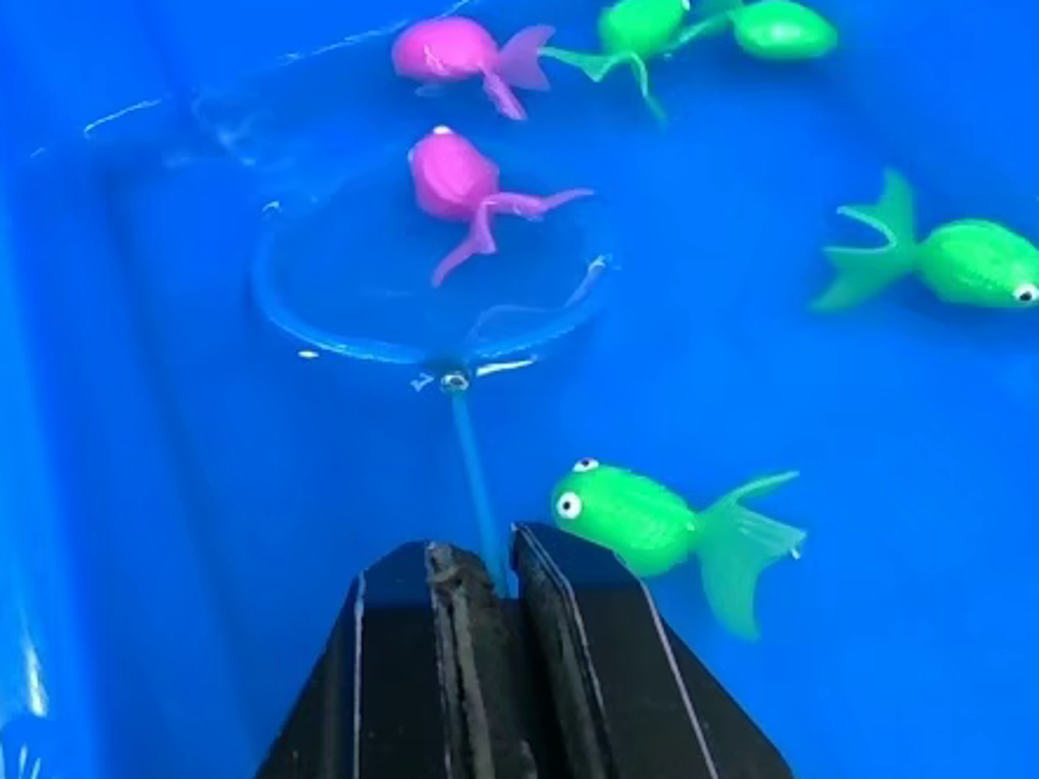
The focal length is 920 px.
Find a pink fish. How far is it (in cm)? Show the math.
Location: (437, 50)
Endpoints: (391, 57), (543, 74)
Apparent size = sqrt((543 - 391)^2 + (74 - 57)^2) = 153 px
Physical size: about 3.5 cm
Distance = focal length * physical size / apparent size = 920 * 3.5 / 153 = 21.0 cm
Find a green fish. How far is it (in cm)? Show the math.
Location: (615, 507)
Endpoints: (580, 462), (776, 558)
Apparent size = sqrt((776 - 580)^2 + (558 - 462)^2) = 218 px
Physical size: about 3.7 cm
Distance = focal length * physical size / apparent size = 920 * 3.7 / 218 = 15.6 cm
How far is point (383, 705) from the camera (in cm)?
6.4
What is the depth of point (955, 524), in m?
0.157
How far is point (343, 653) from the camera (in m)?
0.069
